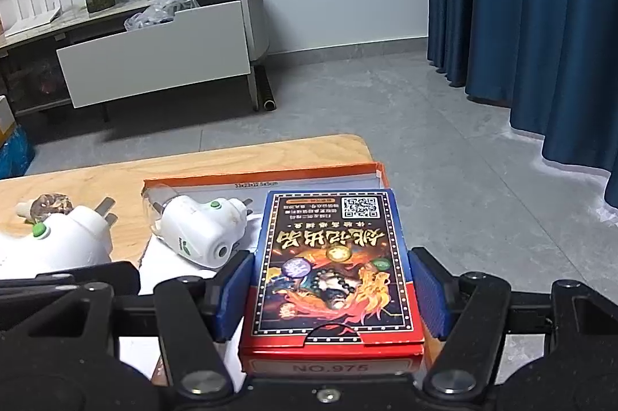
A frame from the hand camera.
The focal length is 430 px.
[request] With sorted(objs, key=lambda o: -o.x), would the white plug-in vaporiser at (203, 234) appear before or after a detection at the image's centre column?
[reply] after
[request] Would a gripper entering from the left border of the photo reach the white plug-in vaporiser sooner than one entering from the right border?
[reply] yes
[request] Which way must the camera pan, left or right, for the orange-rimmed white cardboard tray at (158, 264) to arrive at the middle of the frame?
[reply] left
